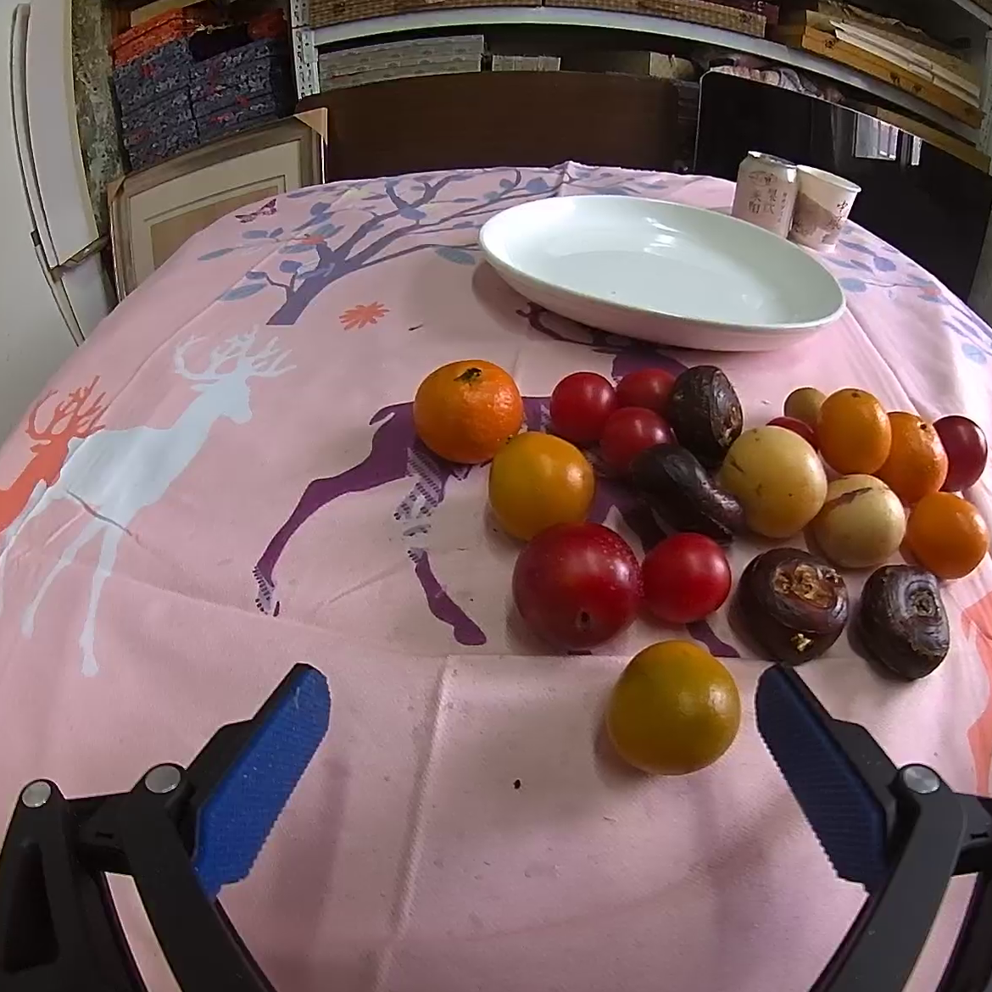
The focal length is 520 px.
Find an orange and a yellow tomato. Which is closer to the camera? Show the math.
Orange: at (465, 408), depth ≈ 19.5 cm
Yellow tomato: at (541, 481), depth ≈ 17.2 cm
Depths: 17.2 < 19.5
Closer to the camera: yellow tomato
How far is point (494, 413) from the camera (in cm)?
19.8
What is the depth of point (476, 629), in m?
0.17
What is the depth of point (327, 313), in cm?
30.5
